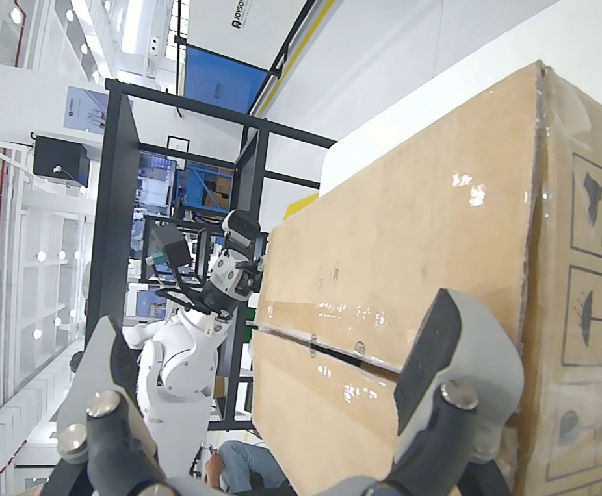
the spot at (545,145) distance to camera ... 11 cm
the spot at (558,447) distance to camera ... 9 cm
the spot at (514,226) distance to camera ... 11 cm
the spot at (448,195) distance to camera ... 13 cm
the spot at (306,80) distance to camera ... 280 cm
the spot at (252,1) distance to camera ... 273 cm
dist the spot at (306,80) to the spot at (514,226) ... 302 cm
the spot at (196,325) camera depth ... 42 cm
